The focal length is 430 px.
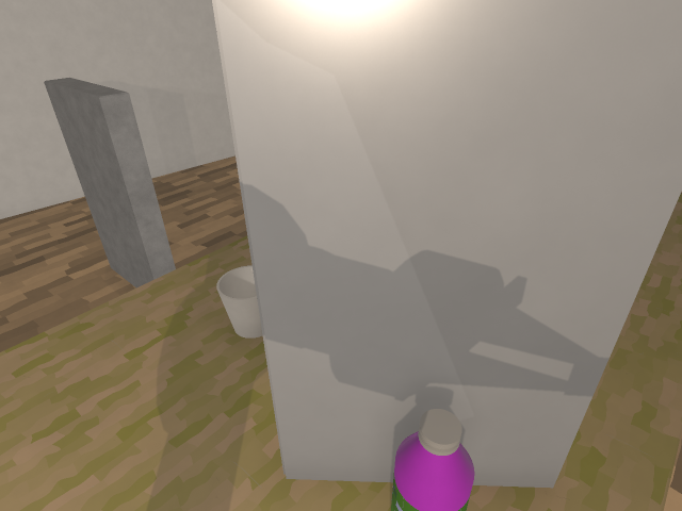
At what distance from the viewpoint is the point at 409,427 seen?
0.387 meters

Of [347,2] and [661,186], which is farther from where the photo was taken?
[661,186]

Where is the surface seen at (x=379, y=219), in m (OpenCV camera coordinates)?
(0.025, -0.023, 0.278)

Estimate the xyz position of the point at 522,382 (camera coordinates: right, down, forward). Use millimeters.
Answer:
(148, 104, 350)

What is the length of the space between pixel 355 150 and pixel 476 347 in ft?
0.599

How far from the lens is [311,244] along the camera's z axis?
29.0 cm

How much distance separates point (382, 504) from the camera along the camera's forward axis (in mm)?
416

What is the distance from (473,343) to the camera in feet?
1.083

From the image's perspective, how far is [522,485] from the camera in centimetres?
42.7

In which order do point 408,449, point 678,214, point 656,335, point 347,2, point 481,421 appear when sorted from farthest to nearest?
point 678,214, point 656,335, point 481,421, point 408,449, point 347,2

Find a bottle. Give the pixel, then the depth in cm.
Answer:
(433, 466), 30.9 cm

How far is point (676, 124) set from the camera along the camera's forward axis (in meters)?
0.238

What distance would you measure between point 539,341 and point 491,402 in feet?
0.247

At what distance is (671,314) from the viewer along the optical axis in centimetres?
64.5

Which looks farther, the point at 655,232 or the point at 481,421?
the point at 481,421

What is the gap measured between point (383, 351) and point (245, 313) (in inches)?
11.53

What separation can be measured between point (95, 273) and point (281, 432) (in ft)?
6.271

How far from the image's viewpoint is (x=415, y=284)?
11.95 inches

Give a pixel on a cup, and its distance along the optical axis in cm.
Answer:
[241,309], 57.7 cm
